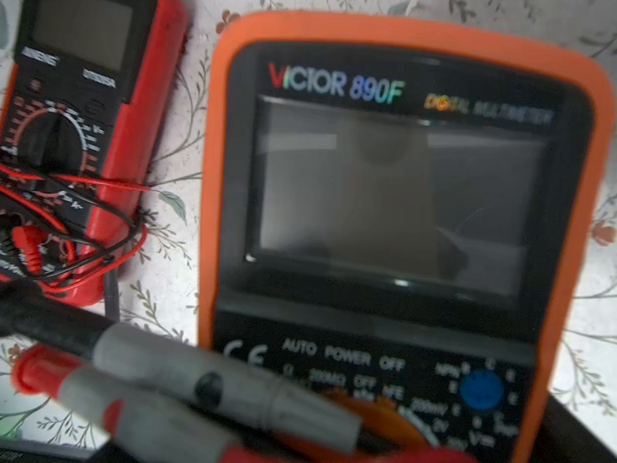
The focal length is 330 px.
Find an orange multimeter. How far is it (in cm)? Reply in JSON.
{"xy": [407, 145], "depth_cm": 6.8}
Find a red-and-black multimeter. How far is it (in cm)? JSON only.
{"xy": [101, 31], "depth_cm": 18.9}
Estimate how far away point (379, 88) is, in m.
0.066
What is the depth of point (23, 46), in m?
0.195
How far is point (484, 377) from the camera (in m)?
0.066
